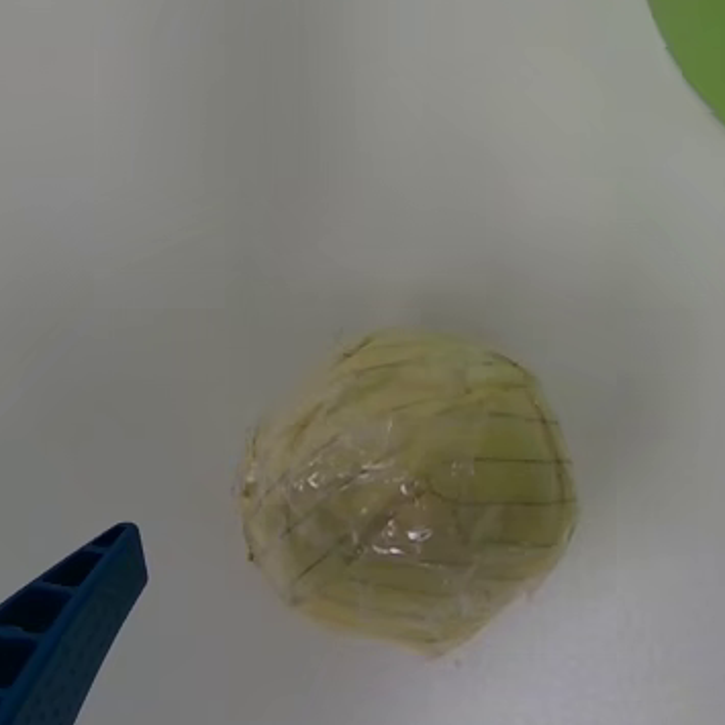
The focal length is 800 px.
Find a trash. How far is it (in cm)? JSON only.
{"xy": [409, 487], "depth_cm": 13.9}
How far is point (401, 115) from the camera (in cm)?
22.3
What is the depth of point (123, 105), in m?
0.219
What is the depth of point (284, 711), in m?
0.190
